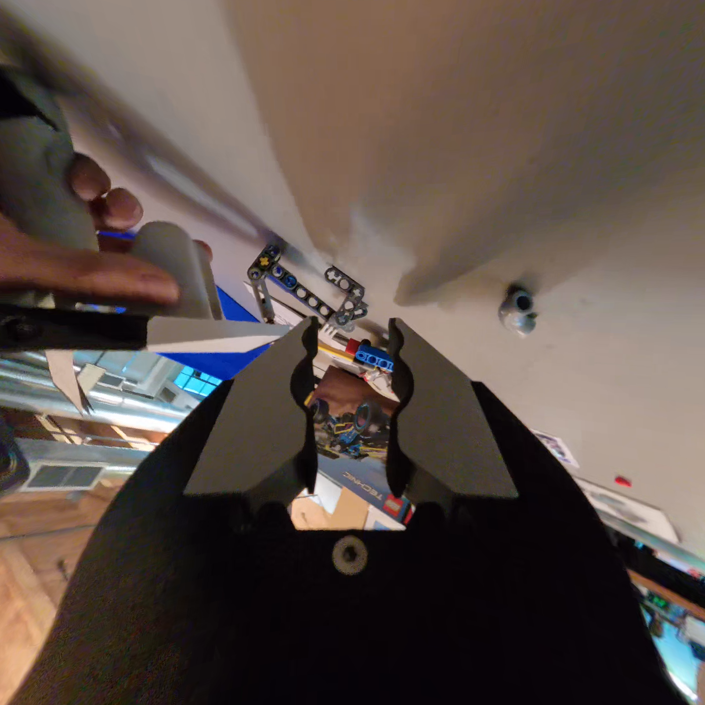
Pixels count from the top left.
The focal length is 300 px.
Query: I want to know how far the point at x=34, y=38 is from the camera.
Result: approximately 109 mm
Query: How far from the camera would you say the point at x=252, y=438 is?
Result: approximately 75 mm
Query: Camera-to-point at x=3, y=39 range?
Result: approximately 120 mm
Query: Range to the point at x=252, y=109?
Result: approximately 86 mm
